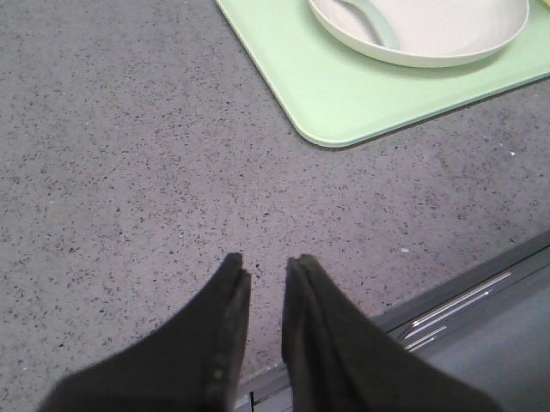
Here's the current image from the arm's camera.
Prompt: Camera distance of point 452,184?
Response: 33.1 centimeters

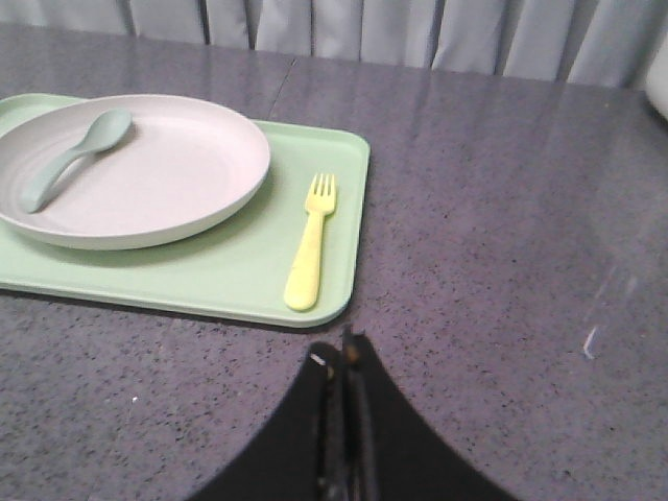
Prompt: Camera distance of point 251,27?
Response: 73.3 centimeters

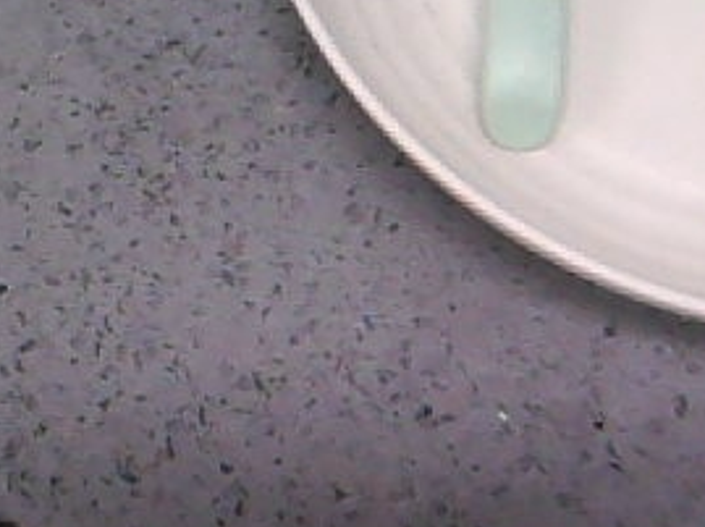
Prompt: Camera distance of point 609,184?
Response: 26.4 centimeters

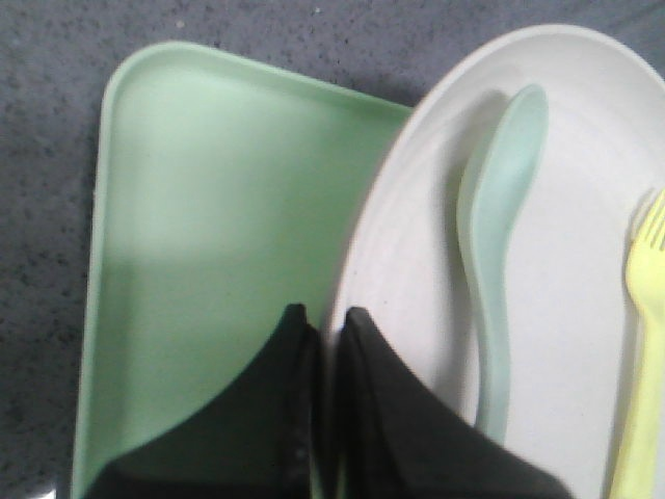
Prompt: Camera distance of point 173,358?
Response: 18.0 centimeters

